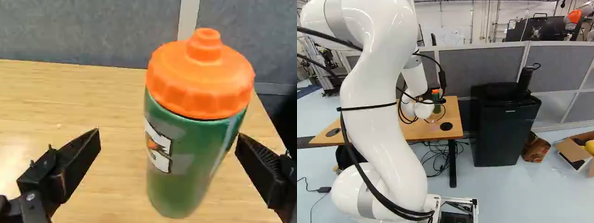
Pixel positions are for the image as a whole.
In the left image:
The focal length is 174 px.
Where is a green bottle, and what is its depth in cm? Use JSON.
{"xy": [179, 172], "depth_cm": 14.2}
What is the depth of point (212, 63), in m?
0.106
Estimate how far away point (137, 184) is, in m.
0.253
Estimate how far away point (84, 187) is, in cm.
24.4
